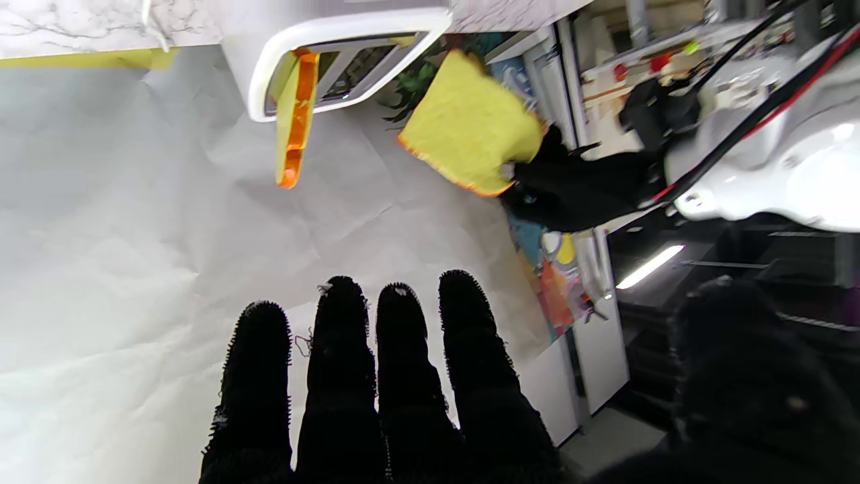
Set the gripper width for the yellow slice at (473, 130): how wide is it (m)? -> I'd put it at 0.109 metres.
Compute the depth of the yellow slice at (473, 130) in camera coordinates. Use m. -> The depth is 0.376 metres.
